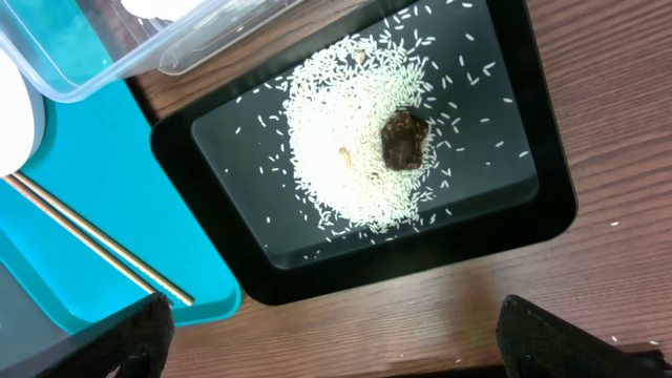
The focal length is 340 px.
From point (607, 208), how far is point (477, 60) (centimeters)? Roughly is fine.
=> Looks like 15 cm.
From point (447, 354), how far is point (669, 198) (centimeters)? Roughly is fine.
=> Looks like 23 cm.
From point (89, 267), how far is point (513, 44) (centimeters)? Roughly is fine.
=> Looks like 49 cm.
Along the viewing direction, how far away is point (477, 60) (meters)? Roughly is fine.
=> 0.23 m.
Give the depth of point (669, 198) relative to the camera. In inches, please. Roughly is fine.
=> Roughly 10 in from the viewpoint.
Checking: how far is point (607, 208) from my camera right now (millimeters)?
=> I'd say 253 mm.
